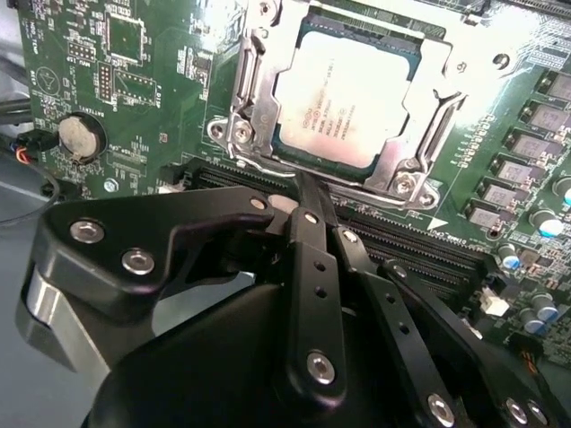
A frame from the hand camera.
Question: Is the spot at (x=58, y=339) in excess of 30 mm from the lens? True or false?
Answer: true

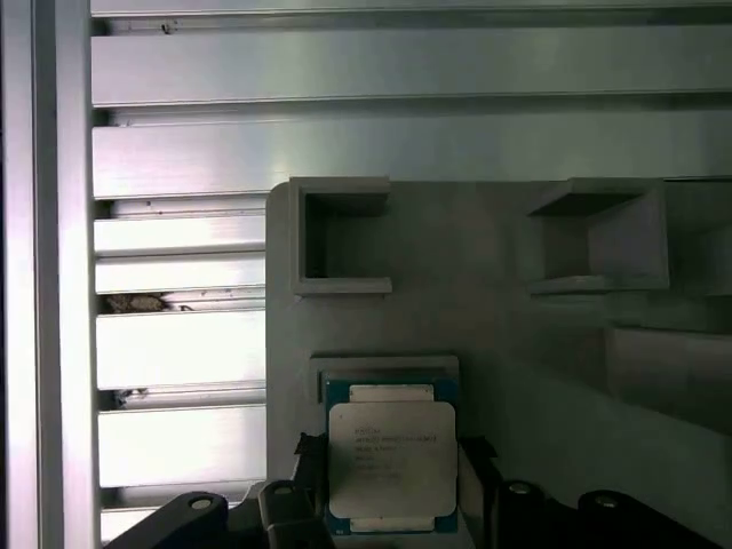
Question: Is the spot at (x=23, y=74) in excess of 80 mm from the lens? True or false?
Answer: true

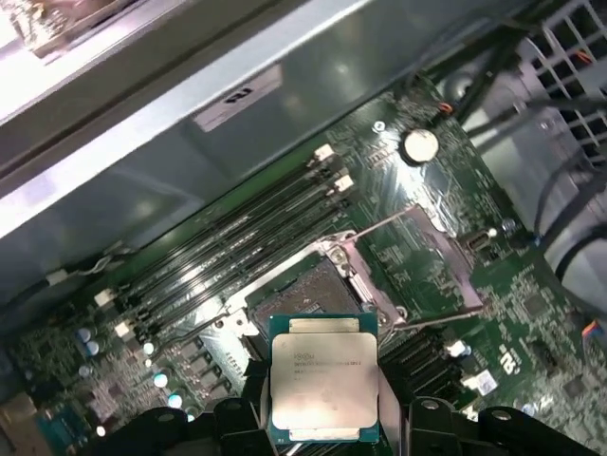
Question: Is the spot at (x=360, y=338) in excess of 300 mm from the lens? True or false?
Answer: false

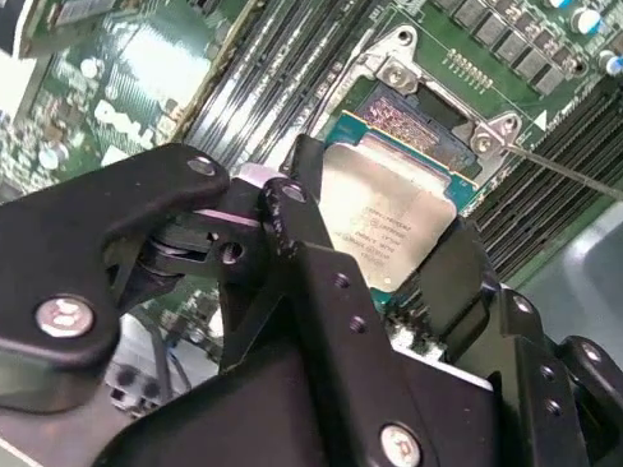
Question: Is the spot at (x=249, y=234) in excess of 40 mm from the lens? True or false?
Answer: true

